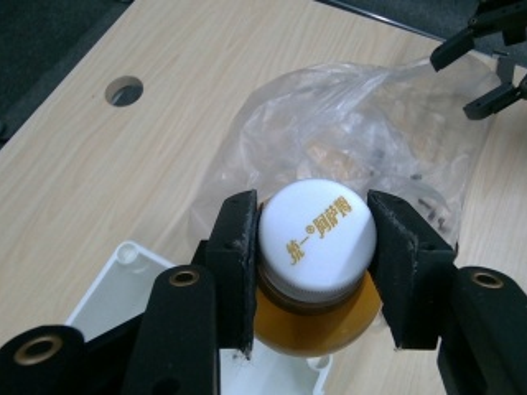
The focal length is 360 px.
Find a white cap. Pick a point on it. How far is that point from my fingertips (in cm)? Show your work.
Where the fingertips would meet: pixel (312, 221), depth ~ 11.4 cm
White cap: pixel (317, 232), depth ~ 9.0 cm
Forward = object depth - fingertip depth = 9.0 - 11.4 = -2.4 cm
Right of the fingertips ~ -0.1 cm
Down from the fingertips ~ 0.1 cm
Total distance = sqrt(forward**2 + right**2 + down**2) = sqrt((-2.4)**2 + (-0.1)**2 + 0.1**2) = 2.4 cm
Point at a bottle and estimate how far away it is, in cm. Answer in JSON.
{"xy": [318, 302], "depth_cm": 9.1}
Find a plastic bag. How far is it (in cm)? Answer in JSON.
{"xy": [364, 127], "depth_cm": 40.2}
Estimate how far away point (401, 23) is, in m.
1.388
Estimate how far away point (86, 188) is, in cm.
40.4
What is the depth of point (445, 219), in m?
0.330
